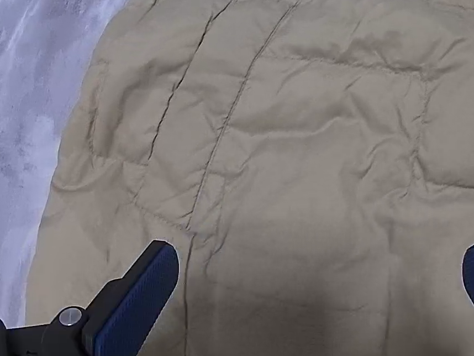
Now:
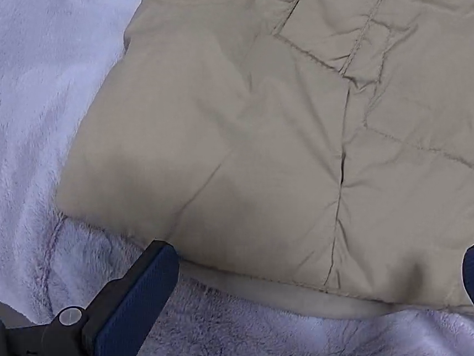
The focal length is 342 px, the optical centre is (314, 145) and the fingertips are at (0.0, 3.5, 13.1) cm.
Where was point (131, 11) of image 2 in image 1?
[49, 193]
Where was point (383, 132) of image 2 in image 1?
[217, 281]
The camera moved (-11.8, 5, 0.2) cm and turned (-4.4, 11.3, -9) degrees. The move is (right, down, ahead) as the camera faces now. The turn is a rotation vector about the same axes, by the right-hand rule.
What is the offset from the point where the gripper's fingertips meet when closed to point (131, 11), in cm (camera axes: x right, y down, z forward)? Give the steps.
Match in image 1: (49, 193)
Lens distortion: too large to triangulate
Depth by eye ≈ 14.4 cm
Right of the camera ≈ -9.2 cm
Down from the camera ≈ -6.7 cm
From the fingertips = (right, down, depth) - fingertips = (-9.2, -6.7, 14.4) - (0.0, 3.5, 13.1) = (-9.2, -10.2, 1.3) cm
If I closed now, would that point be between the fingertips? no
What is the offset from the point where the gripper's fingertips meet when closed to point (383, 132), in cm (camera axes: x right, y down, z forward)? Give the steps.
Match in image 1: (217, 281)
Lens distortion: noticeable, but triangulation still works here
Without the rotation = (217, 281) rotated by (4.4, -11.3, 9) degrees = (123, 239)
Disparity in x = 123 - 383 = -260 px
Pixels from centre = 123 - 314 = -191 px
Depth = (focal length * move right - pixels from centre * move ahead) / disparity = (342 * (-11.8) - (-191) * 0.2) / (-260) = (-4035.6 - (-38.2)) / (-260) = -3997.4 / (-260) = 15.4 cm
Right of the camera = (x - centre x) * depth / focal length = (383 - 314) * 15.4 / 342 = 3.1 cm
Down from the camera = (y - centre y) * depth / focal length = (132 - 145) * 15.4 / 342 = -0.6 cm
From the fingertips = (right, down, depth) - fingertips = (3.1, -0.6, 15.4) - (0.0, 3.5, 13.1) = (3.1, -4.1, 2.3) cm
If I closed now, would that point be between the fingertips? no
